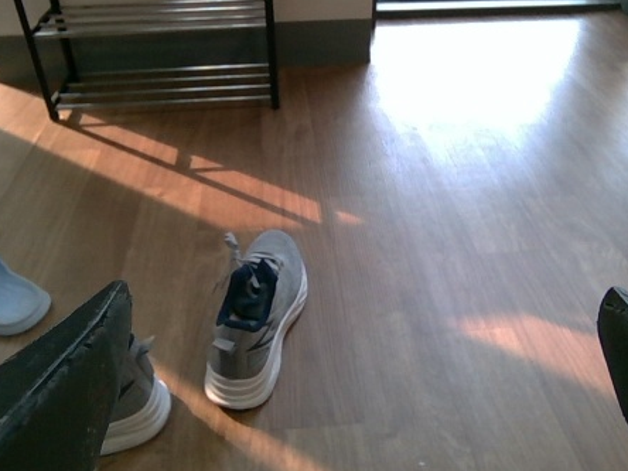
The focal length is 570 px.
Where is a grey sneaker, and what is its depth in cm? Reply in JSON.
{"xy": [268, 289], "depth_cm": 61.6}
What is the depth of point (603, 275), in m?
0.812
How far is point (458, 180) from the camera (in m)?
1.016
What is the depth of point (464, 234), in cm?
89.0
